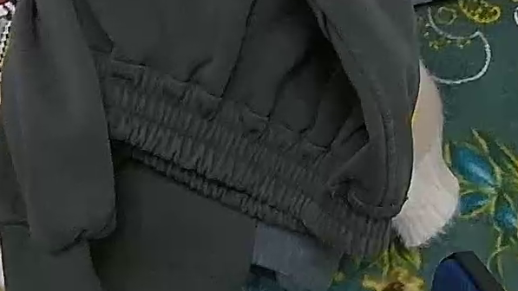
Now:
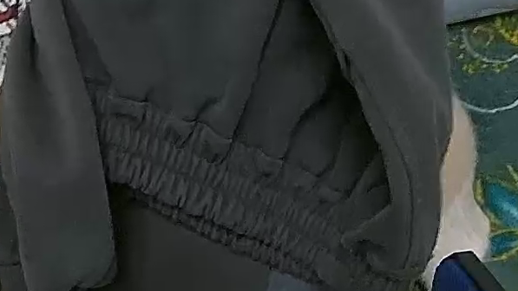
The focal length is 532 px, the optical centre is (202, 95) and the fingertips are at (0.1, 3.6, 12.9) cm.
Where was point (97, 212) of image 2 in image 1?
[100, 162]
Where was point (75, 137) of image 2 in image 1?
[79, 94]
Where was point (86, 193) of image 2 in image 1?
[90, 144]
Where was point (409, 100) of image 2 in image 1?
[383, 57]
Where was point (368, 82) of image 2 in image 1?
[346, 40]
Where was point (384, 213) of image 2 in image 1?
[363, 151]
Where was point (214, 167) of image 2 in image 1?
[206, 123]
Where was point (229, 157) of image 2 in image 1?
[220, 113]
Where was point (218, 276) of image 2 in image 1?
[210, 229]
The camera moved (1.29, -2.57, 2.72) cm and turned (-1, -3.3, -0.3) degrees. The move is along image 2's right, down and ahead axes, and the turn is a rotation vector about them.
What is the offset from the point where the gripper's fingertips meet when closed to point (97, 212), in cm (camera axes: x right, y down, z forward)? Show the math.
Same point in image 1: (100, 162)
Lens distortion: small
Corrected for the turn = (100, 162) rotated by (1, 3.3, 0.3) degrees = (131, 152)
Parallax in y = 152 - 212 = -60 px
Pixels from centre = 152 - 95 = 57 px
Depth = (focal length · move down - pixels from centre · move ahead) / parallax = (532 · (-2.57) - 57 · 2.72) / (-60) = (-1367.24 - 155.04) / (-60) = -1522.28 / (-60) = 25.4 cm
Right of the camera ≈ -5.1 cm
Down from the camera ≈ 5.8 cm
From the fingertips = (right, down, depth) - fingertips = (-5.1, 5.8, 25.4) - (0.1, 3.6, 12.9) = (-5.2, 2.2, 12.5) cm
Between the fingers? no
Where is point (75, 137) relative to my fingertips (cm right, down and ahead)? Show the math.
Same point in image 1: (79, 94)
Lens distortion: small
Corrected for the turn = (79, 94) rotated by (1, 3.3, 0.3) degrees = (111, 84)
Parallax in y = 84 - 137 = -53 px
Pixels from centre = 84 - 95 = -11 px
Depth = (focal length · move down - pixels from centre · move ahead) / parallax = (532 · (-2.57) - (-11) · 2.72) / (-53) = (-1367.24 - (-29.92)) / (-53) = -1337.32 / (-53) = 25.2 cm
Right of the camera ≈ -6.2 cm
Down from the camera ≈ 2.0 cm
From the fingertips = (right, down, depth) - fingertips = (-6.2, 2.0, 25.2) - (0.1, 3.6, 12.9) = (-6.3, -1.6, 12.3) cm
Between the fingers? no
